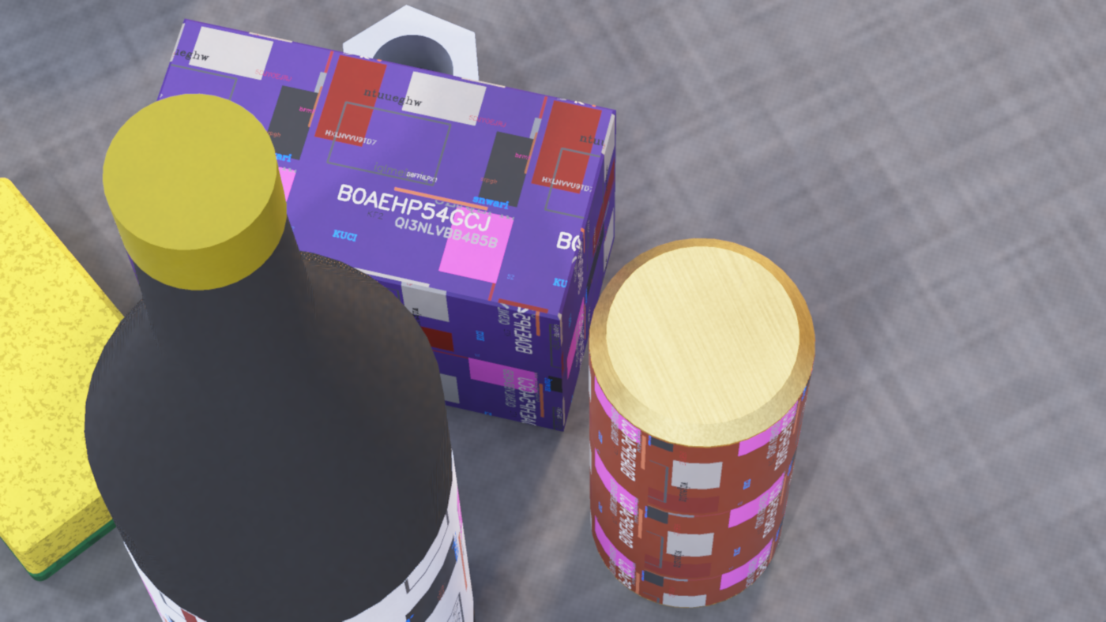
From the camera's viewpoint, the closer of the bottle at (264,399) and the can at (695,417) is the bottle.
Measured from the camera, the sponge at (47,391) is 75.0 centimeters away.
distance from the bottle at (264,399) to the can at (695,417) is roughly 13.7 centimeters
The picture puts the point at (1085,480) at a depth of 76.6 centimeters.
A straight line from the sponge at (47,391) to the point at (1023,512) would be 27.1 centimeters long.
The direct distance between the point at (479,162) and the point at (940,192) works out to 15.7 centimeters.
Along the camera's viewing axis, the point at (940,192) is 80.2 centimeters out.
